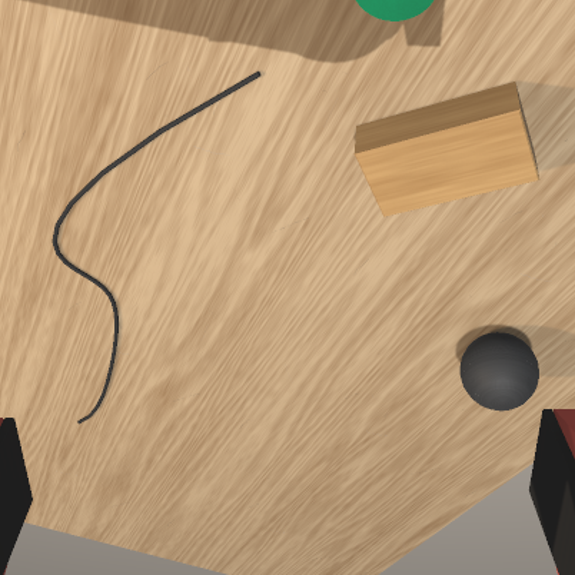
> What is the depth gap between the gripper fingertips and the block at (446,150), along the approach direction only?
Close to 0.315 metres.
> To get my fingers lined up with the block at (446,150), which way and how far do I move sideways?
It comes to 0.085 metres to the right.
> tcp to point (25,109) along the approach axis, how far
Around 0.370 metres forward.
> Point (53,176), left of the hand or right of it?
The answer is left.
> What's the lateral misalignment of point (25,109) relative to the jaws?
0.163 metres to the left, more or less.
